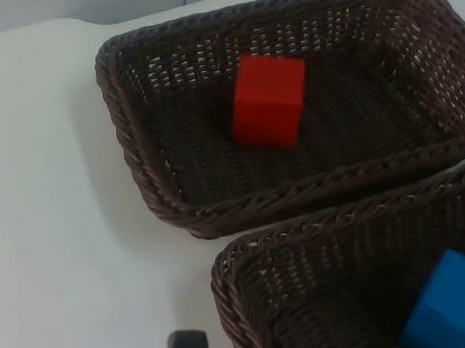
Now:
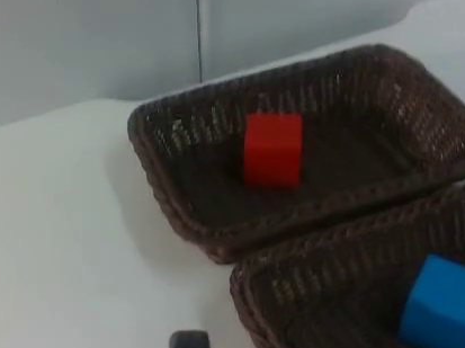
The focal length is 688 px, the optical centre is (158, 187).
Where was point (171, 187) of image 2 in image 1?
[145, 149]
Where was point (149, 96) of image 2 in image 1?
[123, 19]
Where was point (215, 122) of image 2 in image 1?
[200, 61]
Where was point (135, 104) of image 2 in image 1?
[106, 33]
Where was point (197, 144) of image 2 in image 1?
[178, 87]
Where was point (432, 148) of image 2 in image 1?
[451, 104]
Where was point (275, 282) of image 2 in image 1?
[264, 271]
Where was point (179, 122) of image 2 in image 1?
[157, 60]
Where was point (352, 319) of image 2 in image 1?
[350, 314]
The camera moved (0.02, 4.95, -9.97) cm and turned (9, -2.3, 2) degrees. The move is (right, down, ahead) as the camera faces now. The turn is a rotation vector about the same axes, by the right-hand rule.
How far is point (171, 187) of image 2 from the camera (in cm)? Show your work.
Same point in image 1: (145, 149)
Lens distortion: small
Corrected for the turn = (145, 149) rotated by (-9, 2.3, -2) degrees = (173, 257)
Disparity in y = 257 − 187 = 70 px
Pixels from centre = 257 − 187 = 70 px
Depth = (focal length × move down − pixels from centre × move ahead) / disparity = (688 × 4.95 − 70 × (-9.97)) / 70 = (3405.6 − (-697.9)) / 70 = 4103.5 / 70 = 58.6 cm
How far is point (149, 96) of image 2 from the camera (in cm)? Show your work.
Same point in image 1: (123, 19)
Lens distortion: small
Corrected for the turn = (123, 19) rotated by (-9, 2.3, -2) degrees = (147, 131)
Disparity in y = 131 − 96 = 35 px
Pixels from centre = 131 − 187 = -56 px
Depth = (focal length × move down − pixels from centre × move ahead) / disparity = (688 × 4.95 − (-56) × (-9.97)) / 35 = (3405.6 − 558.32) / 35 = 2847.28 / 35 = 81.4 cm
